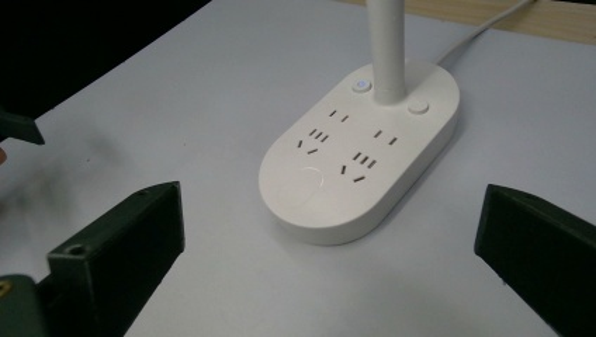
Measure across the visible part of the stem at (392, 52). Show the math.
Actual span: about 2.1 cm
Edge pixels: (373, 52), (404, 52)
Span in pixels = 404 - 373 = 31 px
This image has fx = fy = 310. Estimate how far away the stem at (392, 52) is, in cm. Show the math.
Distance from the camera = focal length * actual span / span in pixels = 310 * 2.1 / 31 = 21.0 cm
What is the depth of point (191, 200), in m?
0.276
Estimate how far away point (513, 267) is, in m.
0.079
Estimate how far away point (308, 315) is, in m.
0.190
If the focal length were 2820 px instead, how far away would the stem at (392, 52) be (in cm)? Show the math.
Distance from the camera = focal length * actual span / span in pixels = 2820 * 2.1 / 31 = 191.0 cm
